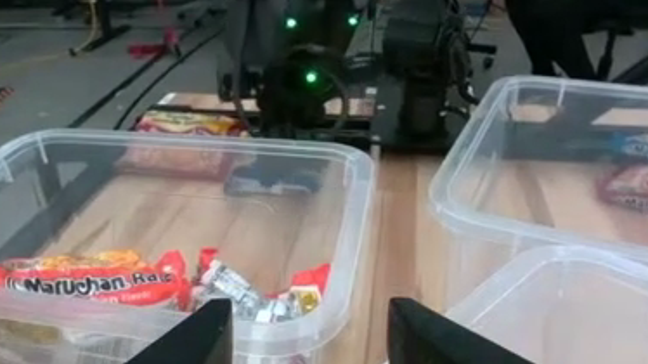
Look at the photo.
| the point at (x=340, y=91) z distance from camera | 53 cm. |
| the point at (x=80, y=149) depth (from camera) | 41 cm. |
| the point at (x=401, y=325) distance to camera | 10 cm. |
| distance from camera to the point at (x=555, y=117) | 50 cm. |
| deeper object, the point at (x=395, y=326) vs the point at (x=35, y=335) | The point at (x=35, y=335). |
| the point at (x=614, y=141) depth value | 49 cm. |
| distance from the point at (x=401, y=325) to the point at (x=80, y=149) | 37 cm. |
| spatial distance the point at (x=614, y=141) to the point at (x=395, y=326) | 46 cm. |
